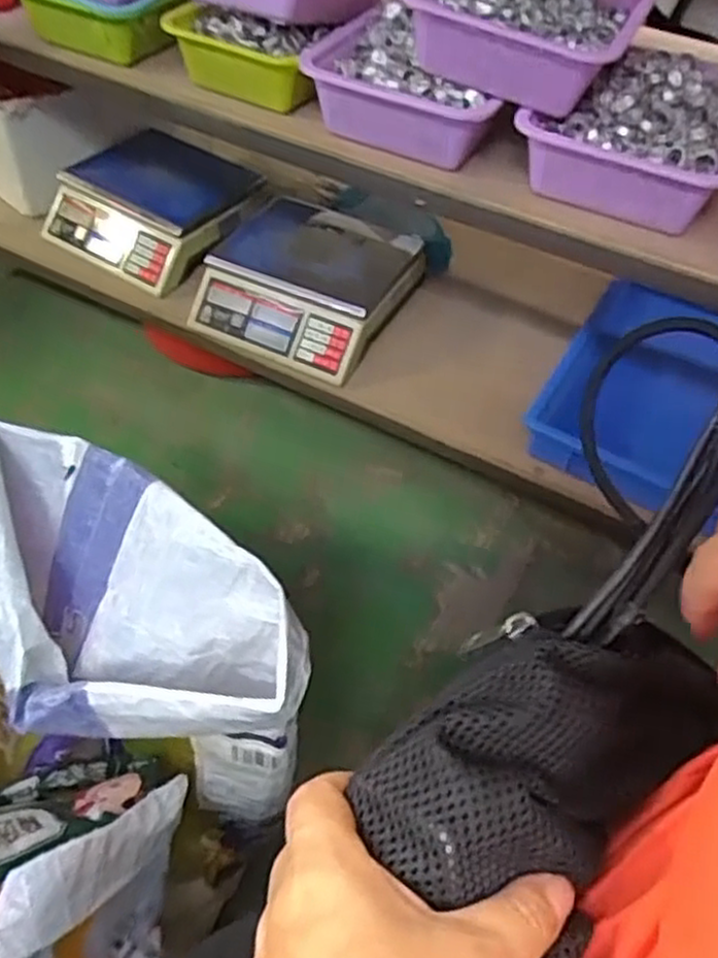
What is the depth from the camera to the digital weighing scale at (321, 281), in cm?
121.6
